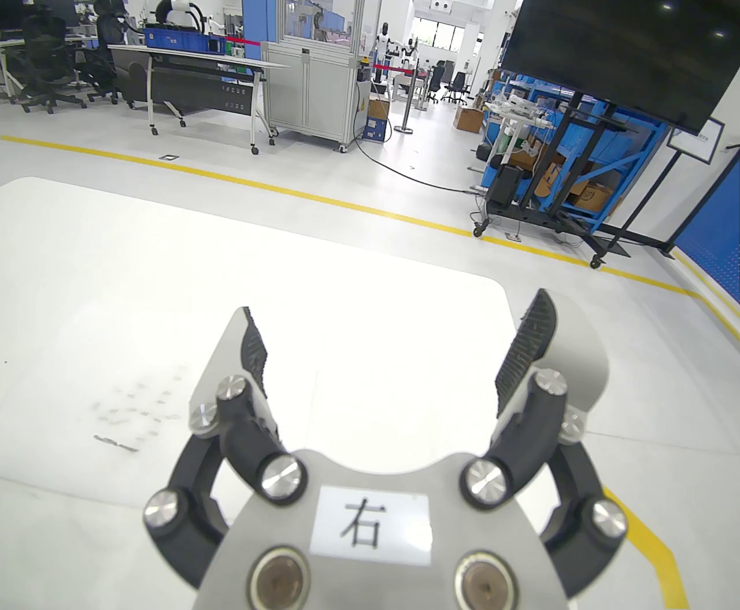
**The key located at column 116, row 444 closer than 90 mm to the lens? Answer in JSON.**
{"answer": false}

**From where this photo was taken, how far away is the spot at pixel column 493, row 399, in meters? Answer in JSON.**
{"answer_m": 0.334}

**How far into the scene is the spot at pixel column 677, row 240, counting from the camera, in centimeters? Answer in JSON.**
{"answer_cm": 247.4}

